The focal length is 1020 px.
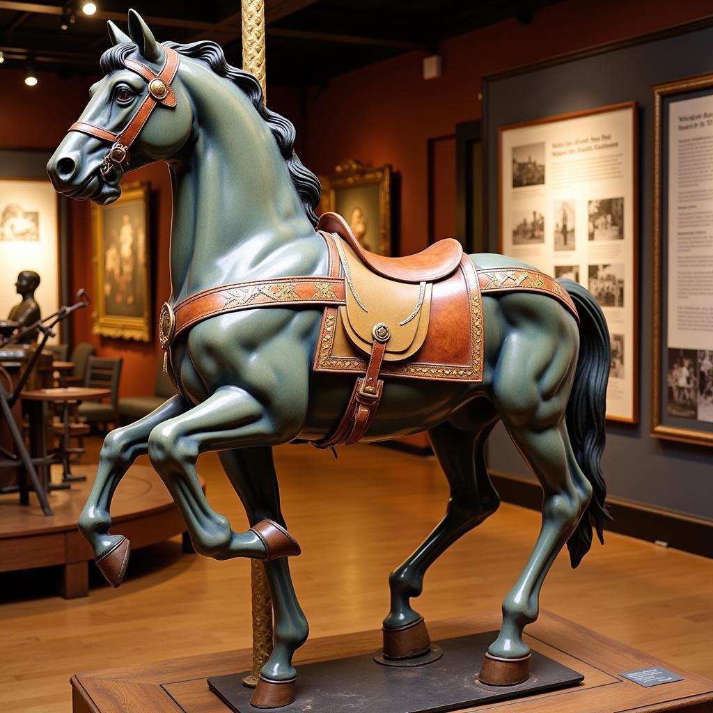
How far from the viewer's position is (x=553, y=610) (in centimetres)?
455

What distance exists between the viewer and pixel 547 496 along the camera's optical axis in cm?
280

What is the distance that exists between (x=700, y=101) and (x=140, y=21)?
13.1ft

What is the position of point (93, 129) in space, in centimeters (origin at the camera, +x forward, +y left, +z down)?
(229, 59, -51)

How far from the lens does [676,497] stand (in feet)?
18.8

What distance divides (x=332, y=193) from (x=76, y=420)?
3467 mm

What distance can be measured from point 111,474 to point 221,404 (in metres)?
0.35

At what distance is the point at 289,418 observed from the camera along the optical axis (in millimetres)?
2359

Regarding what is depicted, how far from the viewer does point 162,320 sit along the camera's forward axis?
248 centimetres

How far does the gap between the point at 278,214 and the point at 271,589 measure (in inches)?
37.0

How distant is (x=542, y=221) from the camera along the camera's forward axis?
21.6 ft

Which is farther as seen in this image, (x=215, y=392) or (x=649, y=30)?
(x=649, y=30)

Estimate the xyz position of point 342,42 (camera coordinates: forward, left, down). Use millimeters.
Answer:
(9328, 130, -2867)

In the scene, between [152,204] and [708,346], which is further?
[152,204]

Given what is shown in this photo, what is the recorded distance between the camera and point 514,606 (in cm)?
270

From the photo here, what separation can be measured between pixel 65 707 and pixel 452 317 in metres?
2.06

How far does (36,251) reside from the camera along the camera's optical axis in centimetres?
1151

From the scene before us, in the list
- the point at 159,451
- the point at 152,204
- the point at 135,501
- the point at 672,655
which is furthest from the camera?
the point at 152,204

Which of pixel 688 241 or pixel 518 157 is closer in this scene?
pixel 688 241

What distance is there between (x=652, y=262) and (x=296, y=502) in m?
2.84

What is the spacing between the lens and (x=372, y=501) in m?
7.04

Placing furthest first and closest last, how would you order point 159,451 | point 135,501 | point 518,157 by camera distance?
point 518,157
point 135,501
point 159,451

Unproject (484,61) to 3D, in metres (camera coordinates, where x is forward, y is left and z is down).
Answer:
(8.27, -1.03, -2.38)
